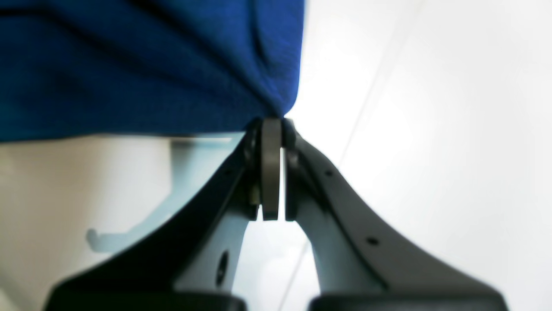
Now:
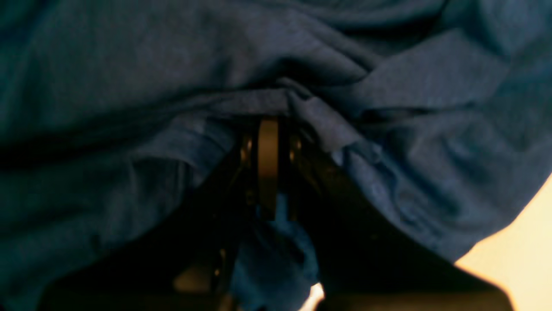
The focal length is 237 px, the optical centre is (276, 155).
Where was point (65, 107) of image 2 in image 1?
out of view
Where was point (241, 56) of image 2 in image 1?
out of view
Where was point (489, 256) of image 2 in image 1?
[448, 88]
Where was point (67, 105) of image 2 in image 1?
out of view
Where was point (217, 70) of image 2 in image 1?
out of view
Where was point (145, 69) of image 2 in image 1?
out of view
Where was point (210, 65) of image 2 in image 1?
out of view
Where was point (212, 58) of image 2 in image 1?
out of view
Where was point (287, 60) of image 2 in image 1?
out of view
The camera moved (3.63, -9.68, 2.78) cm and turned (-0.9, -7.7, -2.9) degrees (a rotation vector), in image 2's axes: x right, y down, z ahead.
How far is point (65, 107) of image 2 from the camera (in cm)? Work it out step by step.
Match in image 1: out of view, so can't triangulate
Depth by eye: about 9.9 cm
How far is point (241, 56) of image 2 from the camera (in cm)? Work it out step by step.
Match in image 1: out of view, so can't triangulate
Depth by eye: about 9.7 cm
